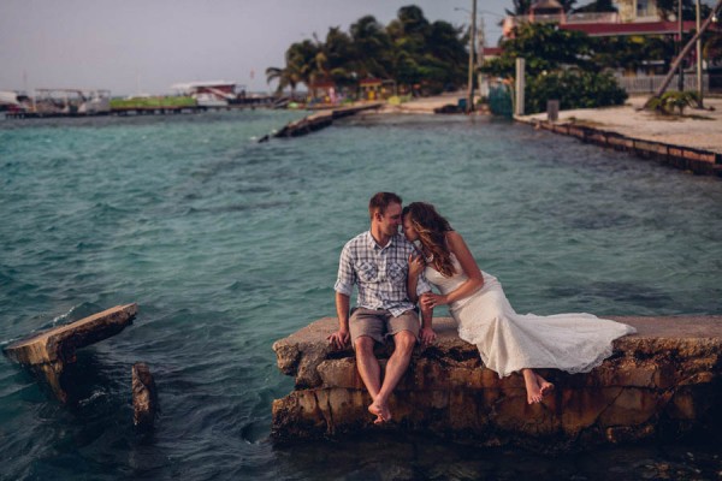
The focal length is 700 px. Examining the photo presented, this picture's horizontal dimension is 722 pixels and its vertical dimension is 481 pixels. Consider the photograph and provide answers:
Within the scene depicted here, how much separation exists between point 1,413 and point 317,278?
17.1 feet

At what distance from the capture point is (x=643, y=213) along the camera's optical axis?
14219 mm

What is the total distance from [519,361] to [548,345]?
227mm

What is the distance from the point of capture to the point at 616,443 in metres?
4.91

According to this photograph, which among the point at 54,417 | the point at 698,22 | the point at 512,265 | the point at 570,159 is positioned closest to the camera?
the point at 54,417

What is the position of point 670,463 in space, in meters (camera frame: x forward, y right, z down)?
(4.68, 2.07, 1.49)

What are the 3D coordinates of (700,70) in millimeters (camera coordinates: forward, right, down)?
(34469, 16712, -8371)

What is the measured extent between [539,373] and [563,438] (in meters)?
0.58

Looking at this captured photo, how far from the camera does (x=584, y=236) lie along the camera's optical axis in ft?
41.2

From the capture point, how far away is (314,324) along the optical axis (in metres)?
5.61

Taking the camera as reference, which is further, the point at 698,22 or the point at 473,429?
the point at 698,22

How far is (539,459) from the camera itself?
4.88 metres

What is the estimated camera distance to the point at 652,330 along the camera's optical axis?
5.03 m

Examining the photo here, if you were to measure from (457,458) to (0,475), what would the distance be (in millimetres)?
3422

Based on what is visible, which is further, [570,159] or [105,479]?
[570,159]

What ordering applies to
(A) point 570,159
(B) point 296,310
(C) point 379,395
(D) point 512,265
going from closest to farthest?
(C) point 379,395, (B) point 296,310, (D) point 512,265, (A) point 570,159

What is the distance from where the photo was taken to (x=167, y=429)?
5.77 metres

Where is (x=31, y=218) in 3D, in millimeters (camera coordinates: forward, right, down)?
(18734, -8794, -595)

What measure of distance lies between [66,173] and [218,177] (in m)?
9.51

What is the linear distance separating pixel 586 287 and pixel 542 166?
13238 mm

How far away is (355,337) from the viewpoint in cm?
491

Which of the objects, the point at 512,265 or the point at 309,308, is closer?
the point at 309,308

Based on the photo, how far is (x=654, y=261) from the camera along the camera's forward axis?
10547 mm
